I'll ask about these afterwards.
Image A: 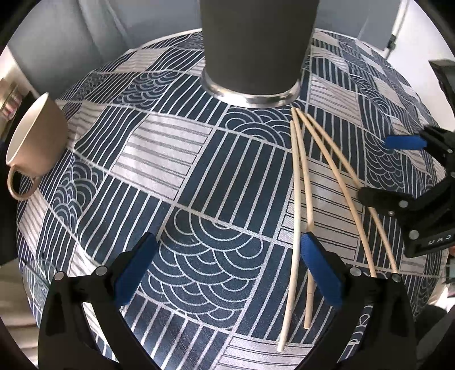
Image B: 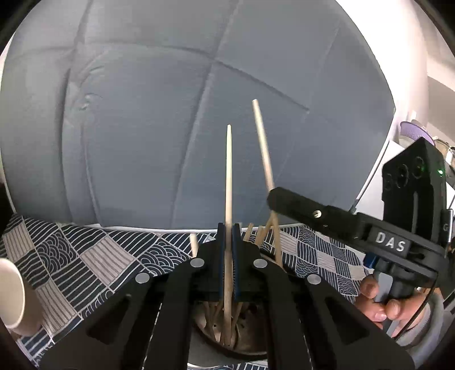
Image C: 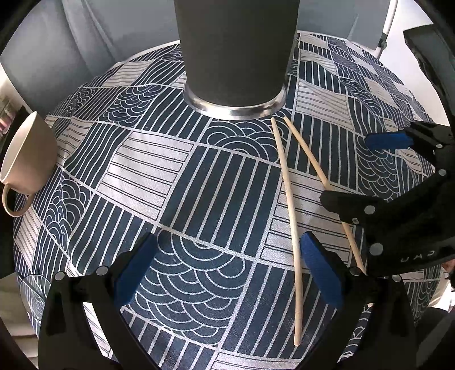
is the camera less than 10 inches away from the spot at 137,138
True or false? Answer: true
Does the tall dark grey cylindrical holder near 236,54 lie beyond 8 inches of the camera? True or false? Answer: false
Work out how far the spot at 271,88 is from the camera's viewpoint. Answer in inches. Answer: 5.6
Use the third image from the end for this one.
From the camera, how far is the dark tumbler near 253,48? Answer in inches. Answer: 4.1
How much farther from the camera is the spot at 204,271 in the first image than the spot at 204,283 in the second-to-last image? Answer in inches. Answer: 1.4
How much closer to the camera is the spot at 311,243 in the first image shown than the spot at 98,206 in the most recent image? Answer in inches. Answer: 1.1
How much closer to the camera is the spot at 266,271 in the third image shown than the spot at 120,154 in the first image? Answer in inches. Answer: 1.4
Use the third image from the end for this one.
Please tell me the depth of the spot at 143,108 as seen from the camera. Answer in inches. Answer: 6.3
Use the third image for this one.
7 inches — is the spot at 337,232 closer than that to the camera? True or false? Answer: true
